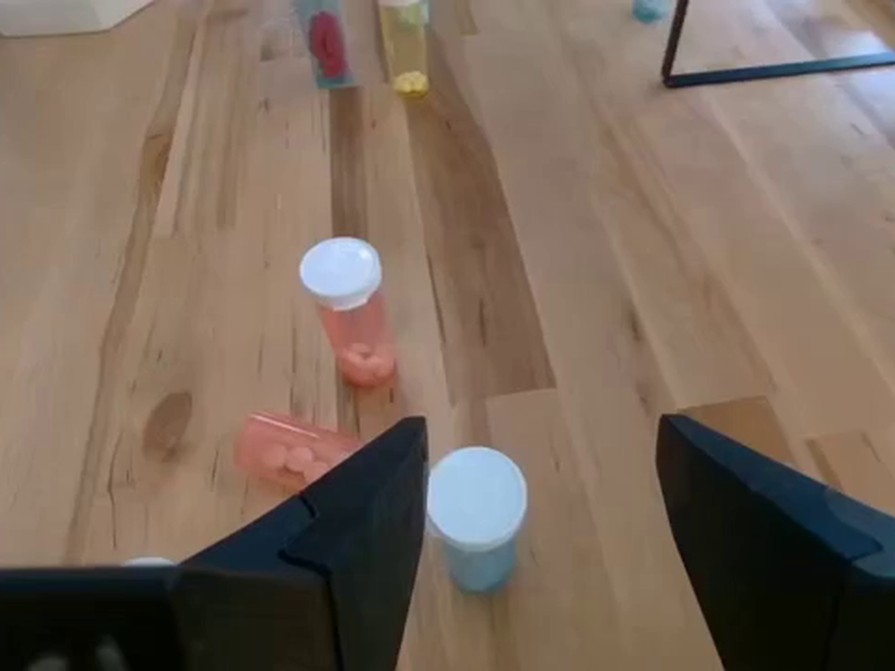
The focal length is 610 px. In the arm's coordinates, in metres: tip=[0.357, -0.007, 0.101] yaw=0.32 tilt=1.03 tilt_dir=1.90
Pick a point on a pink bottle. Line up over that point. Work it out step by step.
Pink bottle: pixel (349, 306)
Going straight down, the gripper lands at: (530, 604)
Gap right in the image ≈ -0.060 m
Gap up in the image ≈ 0.078 m
Image right, in the arm's axes = (cos(yaw), sin(yaw)) = (cos(0.32), sin(0.32)) = (0.949, 0.315)
Image up, in the arm's axes = (-sin(yaw), cos(yaw)) = (-0.315, 0.949)
Move = gap right * image right + gap up * image up = -0.060 * (0.949, 0.315) + 0.078 * (-0.315, 0.949) = (-0.082, 0.055) m
New position = tip + move = (0.357, -0.007) + (-0.082, 0.055) = (0.275, 0.048) m
Length of the move = sqrt((-0.082)^2 + 0.055^2) = 0.099 m
Already lined up (within 0.02 m)? 0.099 >= 0.02, so no
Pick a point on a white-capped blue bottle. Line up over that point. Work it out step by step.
White-capped blue bottle: pixel (478, 517)
Going straight down, the gripper lands at: (530, 604)
Gap right in the image ≈ -0.015 m
Gap up in the image ≈ 0.005 m
Image right, in the arm's axes = (cos(yaw), sin(yaw)) = (cos(0.32), sin(0.32)) = (0.949, 0.315)
Image up, in the arm's axes = (-sin(yaw), cos(yaw)) = (-0.315, 0.949)
Move = gap right * image right + gap up * image up = -0.015 * (0.949, 0.315) + 0.005 * (-0.315, 0.949) = (-0.016, 0.000) m
New position = tip + move = (0.357, -0.007) + (-0.016, 0.000) = (0.341, -0.007) m
Length of the move = sqrt((-0.016)^2 + 0.000^2) = 0.016 m
Already lined up (within 0.02 m)? 0.016 < 0.02, so yes
